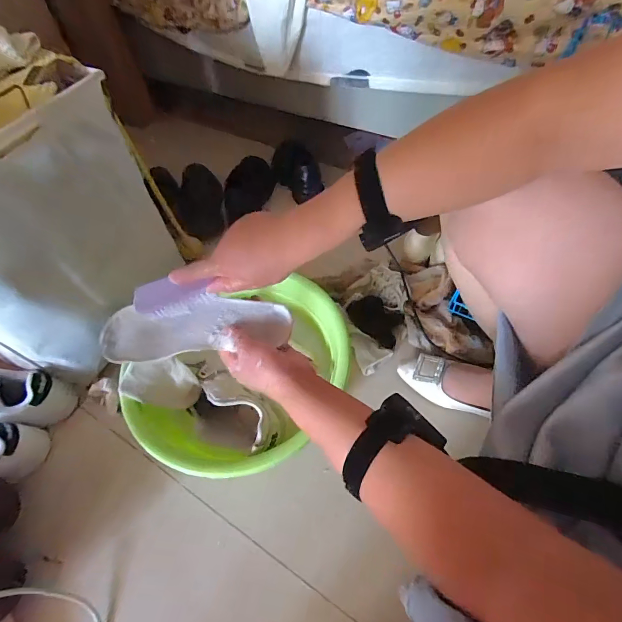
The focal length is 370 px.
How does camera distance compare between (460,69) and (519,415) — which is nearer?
(519,415)

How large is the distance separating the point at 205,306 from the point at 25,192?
11.84 inches

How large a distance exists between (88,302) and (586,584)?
26.51 inches

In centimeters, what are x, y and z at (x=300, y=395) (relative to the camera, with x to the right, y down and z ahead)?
(-1.0, 8.3, 35.9)

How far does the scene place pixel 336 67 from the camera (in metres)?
0.84

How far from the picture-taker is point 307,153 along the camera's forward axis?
107.7cm

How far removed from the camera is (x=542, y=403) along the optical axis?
33.3 cm

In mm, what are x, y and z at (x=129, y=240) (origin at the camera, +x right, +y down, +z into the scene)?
(-329, -127, 665)

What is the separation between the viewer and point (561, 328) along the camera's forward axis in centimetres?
36.5

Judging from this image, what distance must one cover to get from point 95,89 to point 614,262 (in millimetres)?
686

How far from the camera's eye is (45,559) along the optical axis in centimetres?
57.0

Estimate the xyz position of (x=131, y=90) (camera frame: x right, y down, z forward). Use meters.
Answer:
(-0.624, -0.764, 1.273)

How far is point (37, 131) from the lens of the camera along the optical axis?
0.48m

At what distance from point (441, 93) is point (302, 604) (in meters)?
0.94

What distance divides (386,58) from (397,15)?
0.288 ft

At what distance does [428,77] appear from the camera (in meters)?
0.75

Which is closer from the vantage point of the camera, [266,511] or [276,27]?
[266,511]

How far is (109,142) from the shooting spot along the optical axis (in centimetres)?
57.5

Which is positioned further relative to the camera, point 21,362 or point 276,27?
point 276,27

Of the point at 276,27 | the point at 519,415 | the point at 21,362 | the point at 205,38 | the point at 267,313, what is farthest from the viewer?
the point at 205,38

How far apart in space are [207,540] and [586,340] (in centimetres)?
58.0

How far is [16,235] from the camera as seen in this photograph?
49.2 cm

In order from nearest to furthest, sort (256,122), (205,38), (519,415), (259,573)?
(519,415)
(259,573)
(205,38)
(256,122)
